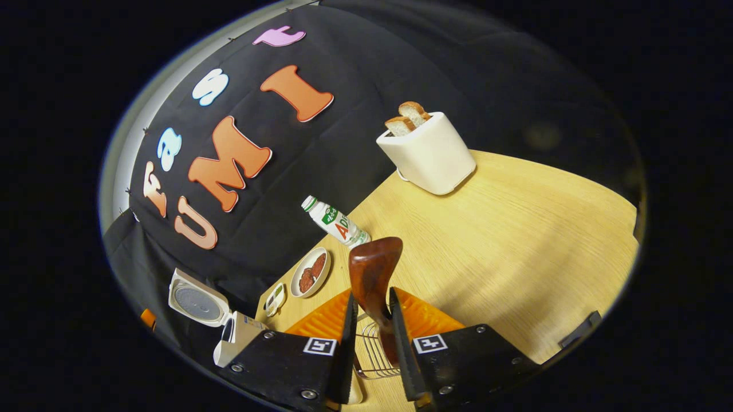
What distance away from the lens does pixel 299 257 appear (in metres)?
0.82

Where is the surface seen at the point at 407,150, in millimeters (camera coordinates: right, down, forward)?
(69, -119, 302)

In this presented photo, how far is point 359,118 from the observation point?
2.010ft

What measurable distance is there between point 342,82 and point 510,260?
77.4 cm

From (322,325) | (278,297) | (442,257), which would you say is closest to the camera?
(322,325)

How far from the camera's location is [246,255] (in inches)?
29.34

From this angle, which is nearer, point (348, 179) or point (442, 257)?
point (442, 257)

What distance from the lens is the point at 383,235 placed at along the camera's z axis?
0.43 m

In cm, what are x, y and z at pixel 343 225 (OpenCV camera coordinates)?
(-5.4, 3.8, 40.8)

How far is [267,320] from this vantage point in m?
0.53

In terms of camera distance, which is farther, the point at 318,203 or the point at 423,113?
the point at 318,203

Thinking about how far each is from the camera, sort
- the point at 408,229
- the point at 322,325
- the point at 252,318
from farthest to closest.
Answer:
the point at 252,318 > the point at 408,229 > the point at 322,325

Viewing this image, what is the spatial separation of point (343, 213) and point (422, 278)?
0.54 m

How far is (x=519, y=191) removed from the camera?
226 millimetres

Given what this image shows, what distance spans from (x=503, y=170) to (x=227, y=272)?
1.25 metres

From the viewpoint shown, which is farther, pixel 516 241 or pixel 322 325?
pixel 516 241

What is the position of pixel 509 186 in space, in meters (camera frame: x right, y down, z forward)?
(0.246, -0.047, 0.248)

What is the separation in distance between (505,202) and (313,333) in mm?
314

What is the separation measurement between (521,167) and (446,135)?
0.530 feet

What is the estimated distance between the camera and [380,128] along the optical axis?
64.2 centimetres

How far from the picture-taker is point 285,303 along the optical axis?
20.90 inches

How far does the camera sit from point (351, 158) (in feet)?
2.21
